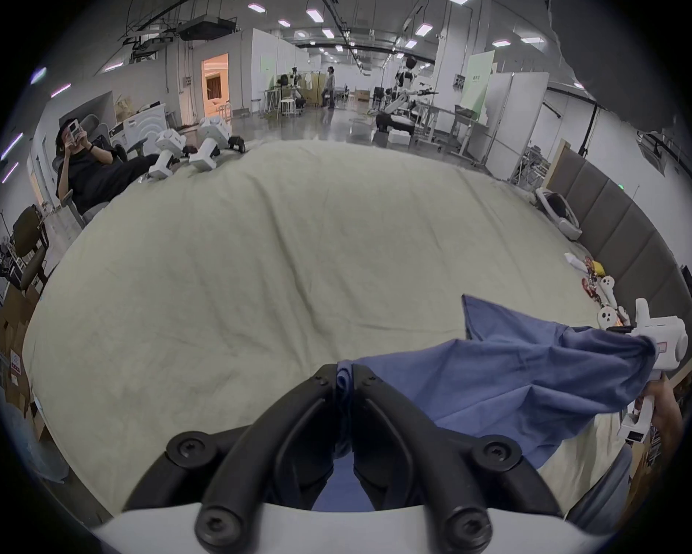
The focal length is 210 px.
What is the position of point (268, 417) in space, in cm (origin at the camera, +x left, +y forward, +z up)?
(2.9, 6.3, -5.2)

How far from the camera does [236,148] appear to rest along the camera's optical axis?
24.03 inches

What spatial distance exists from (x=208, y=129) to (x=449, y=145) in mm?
4349

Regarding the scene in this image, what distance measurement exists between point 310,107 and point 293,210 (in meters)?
6.887

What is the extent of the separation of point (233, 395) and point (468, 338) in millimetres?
281

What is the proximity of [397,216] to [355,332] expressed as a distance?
0.261 metres

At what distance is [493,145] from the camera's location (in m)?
2.257

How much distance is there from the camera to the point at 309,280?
0.882 feet

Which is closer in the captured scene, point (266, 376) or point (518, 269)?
point (266, 376)

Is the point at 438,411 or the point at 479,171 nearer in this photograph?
the point at 438,411

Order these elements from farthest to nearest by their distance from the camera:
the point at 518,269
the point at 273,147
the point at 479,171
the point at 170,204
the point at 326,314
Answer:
the point at 479,171, the point at 273,147, the point at 170,204, the point at 518,269, the point at 326,314

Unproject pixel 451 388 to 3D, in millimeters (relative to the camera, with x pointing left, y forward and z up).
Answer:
(-109, 178, -115)

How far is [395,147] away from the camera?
8.564 ft

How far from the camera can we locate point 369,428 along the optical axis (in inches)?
2.84

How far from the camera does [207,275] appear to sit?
0.255 metres

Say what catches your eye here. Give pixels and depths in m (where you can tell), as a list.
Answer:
- shirt (509, 371): 0.185 m
- seated person (88, 166)

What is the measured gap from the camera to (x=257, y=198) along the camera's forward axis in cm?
39.6

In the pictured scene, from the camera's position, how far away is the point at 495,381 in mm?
181
